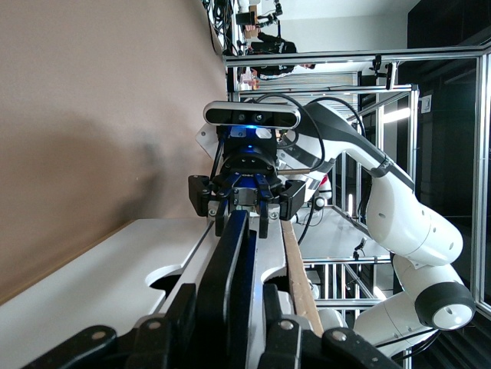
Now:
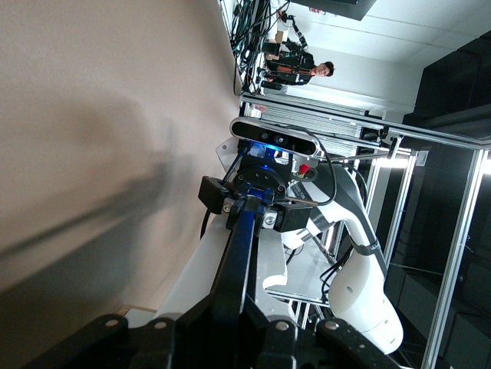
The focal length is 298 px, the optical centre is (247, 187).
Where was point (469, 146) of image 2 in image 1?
[471, 54]
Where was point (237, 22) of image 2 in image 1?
out of view
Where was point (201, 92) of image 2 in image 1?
[172, 24]
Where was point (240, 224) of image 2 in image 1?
moved
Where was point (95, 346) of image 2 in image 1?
on the gripper
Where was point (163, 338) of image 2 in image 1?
on the gripper
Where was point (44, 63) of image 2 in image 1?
out of view
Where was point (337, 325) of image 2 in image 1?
on the gripper
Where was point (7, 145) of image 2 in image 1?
out of view
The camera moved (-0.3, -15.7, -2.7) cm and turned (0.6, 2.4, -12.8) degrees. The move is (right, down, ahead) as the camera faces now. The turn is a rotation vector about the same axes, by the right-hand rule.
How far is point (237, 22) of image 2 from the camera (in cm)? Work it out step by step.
Same point in image 1: out of view, so can't triangulate
Depth ≈ 87.1 cm
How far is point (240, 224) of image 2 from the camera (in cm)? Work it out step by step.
Same point in image 1: it moved, so can't triangulate
Depth ≈ 20.2 cm
